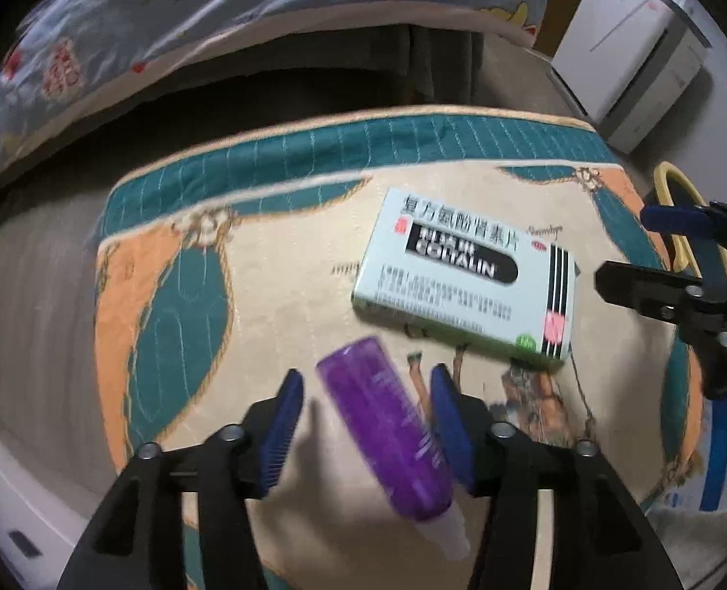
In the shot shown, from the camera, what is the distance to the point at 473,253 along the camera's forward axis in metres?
0.152

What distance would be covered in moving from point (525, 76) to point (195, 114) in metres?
0.988

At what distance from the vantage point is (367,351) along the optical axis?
125mm

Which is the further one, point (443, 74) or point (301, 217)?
point (443, 74)

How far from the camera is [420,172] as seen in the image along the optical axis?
19.2 centimetres

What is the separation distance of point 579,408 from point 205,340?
232mm

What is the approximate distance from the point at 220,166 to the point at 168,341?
0.396 feet

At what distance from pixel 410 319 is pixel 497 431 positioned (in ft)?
0.262

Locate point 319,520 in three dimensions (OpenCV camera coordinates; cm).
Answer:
(-2.3, 11.6, 12.0)

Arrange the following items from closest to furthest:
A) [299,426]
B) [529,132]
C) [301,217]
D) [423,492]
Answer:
1. [423,492]
2. [299,426]
3. [301,217]
4. [529,132]

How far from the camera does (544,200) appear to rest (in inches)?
7.61

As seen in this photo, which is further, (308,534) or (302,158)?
(302,158)

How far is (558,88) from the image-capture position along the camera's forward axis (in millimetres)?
682

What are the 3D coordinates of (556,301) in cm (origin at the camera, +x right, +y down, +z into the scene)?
(11.2, 0.3, 14.8)

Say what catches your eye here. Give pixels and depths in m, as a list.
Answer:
- pale green medicine box (465, 276): 0.148 m
- patterned rug (281, 281): 0.161 m
- purple bottle (390, 431): 0.117 m

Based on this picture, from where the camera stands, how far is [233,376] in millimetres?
142

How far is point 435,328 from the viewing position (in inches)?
5.85

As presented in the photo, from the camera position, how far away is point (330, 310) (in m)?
0.158
